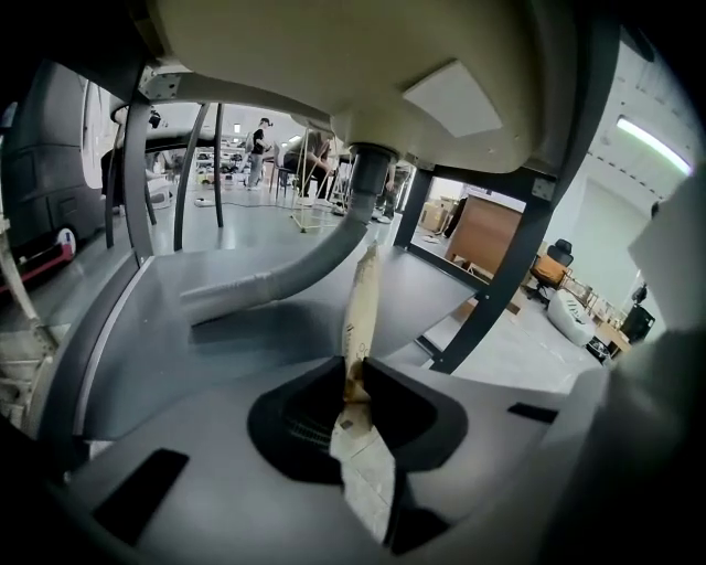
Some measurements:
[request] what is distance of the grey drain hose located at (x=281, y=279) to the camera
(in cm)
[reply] Roughly 16.1 centimetres
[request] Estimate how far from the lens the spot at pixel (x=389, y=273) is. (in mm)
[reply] Roughly 332 millimetres
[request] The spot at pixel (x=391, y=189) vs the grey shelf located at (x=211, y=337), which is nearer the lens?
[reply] The grey shelf located at (x=211, y=337)
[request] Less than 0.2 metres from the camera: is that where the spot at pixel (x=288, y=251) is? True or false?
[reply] False
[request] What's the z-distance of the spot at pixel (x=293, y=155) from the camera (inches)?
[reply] Roughly 67.9 inches
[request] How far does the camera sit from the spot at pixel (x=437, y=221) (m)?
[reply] Roughly 2.978 metres
